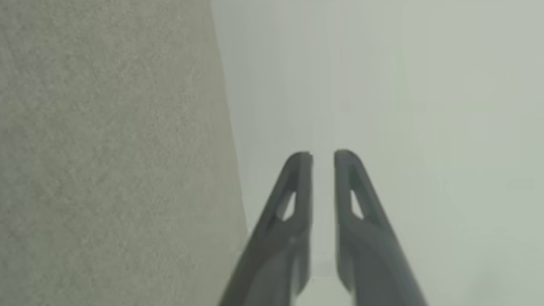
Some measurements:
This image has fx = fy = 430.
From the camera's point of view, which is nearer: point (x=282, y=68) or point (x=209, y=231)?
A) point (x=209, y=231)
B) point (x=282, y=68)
A
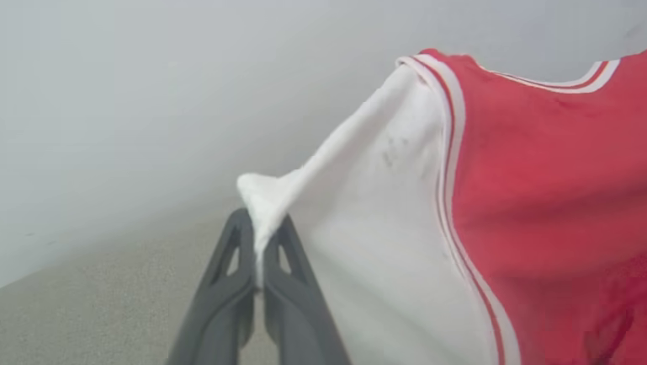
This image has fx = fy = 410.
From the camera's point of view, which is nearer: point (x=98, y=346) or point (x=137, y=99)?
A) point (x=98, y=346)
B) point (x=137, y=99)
A
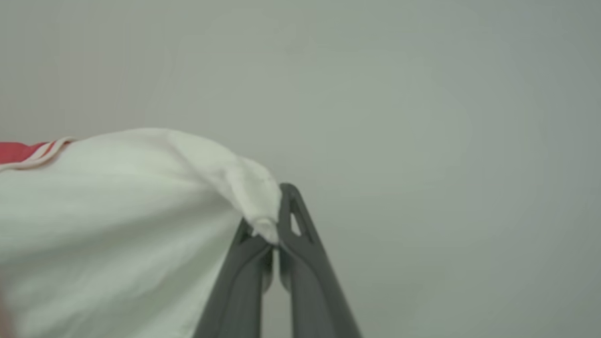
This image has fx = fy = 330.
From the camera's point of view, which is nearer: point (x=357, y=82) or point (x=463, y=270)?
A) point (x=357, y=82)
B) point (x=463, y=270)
A
